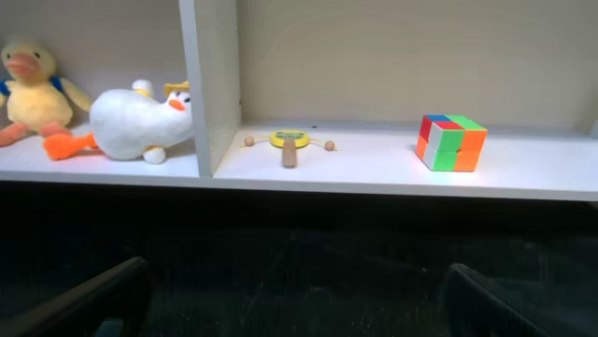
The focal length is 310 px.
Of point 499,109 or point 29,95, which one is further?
point 499,109

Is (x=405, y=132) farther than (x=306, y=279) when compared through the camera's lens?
Yes

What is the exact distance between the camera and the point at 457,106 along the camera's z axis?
47.0 centimetres

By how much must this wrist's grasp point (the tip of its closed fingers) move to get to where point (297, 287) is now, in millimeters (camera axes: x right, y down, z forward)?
(0, 84, 203)

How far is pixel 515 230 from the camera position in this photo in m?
0.390

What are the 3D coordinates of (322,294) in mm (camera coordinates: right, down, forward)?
(25, 119, 296)

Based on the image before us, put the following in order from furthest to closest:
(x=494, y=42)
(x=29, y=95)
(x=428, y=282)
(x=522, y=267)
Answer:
(x=494, y=42) → (x=29, y=95) → (x=522, y=267) → (x=428, y=282)

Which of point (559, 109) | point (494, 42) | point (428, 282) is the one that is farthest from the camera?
point (559, 109)

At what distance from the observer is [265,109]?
474 millimetres

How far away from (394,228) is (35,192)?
1.685 ft

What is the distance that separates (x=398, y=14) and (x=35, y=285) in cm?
52.1

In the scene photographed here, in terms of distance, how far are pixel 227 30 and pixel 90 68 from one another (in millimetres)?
218

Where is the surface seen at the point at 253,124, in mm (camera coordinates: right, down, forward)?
(-65, -69, 454)

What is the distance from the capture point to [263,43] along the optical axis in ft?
1.403

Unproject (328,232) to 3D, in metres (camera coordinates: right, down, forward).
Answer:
(0.039, 0.076, 0.380)

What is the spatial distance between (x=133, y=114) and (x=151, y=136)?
28mm

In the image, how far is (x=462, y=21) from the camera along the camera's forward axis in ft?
1.362

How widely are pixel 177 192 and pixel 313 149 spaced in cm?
21.7

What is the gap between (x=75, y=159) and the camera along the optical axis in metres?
0.340

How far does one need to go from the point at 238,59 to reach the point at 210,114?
0.167 metres

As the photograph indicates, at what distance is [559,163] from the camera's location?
372 mm

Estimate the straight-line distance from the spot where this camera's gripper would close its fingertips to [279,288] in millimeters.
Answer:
220

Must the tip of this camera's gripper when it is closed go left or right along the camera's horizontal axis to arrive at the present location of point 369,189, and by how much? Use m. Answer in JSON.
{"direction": "right", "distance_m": 0.074}

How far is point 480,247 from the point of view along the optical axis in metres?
0.360

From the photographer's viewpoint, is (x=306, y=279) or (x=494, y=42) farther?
(x=494, y=42)

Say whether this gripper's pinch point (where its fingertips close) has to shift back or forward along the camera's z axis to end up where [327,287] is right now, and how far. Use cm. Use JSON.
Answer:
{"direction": "forward", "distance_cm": 20.3}

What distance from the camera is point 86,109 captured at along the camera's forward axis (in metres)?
0.426
